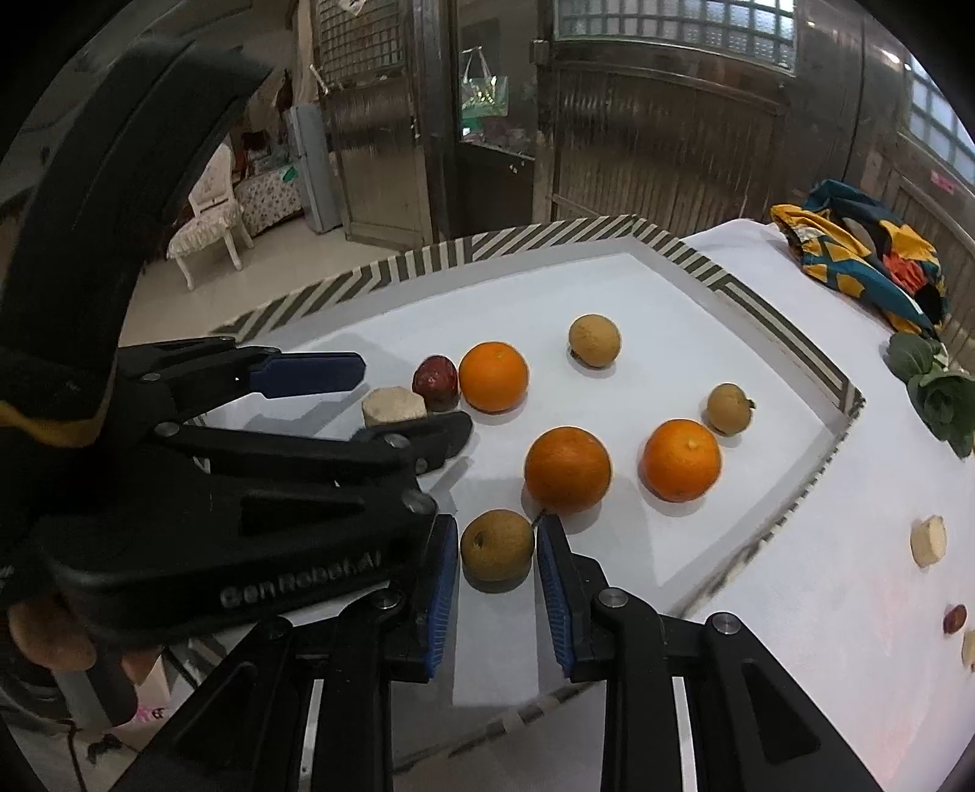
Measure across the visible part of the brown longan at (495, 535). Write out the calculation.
Physical size ≈ 2.4 cm
Endpoints: (494, 509), (499, 582)
Size in pixels = sqrt((499 - 494)^2 + (582 - 509)^2) = 73 px
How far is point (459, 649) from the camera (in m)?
0.114
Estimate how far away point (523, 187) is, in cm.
117.9
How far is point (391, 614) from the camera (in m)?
0.073
